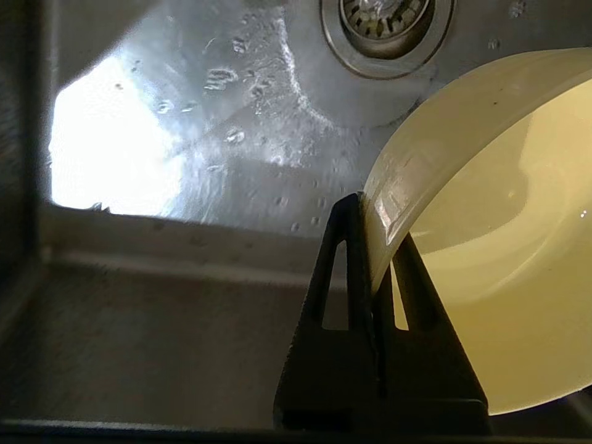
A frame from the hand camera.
Is there a drain strainer in view? Return a boolean. -> true
How much greater is the camera distance to the point at <184, 252> than to the point at <562, 318>? -> That's about 8.8 inches.
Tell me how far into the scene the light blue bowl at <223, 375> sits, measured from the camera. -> There isn't a light blue bowl in this view.
Check whether the camera can see a yellow bowl. Return a boolean. -> true
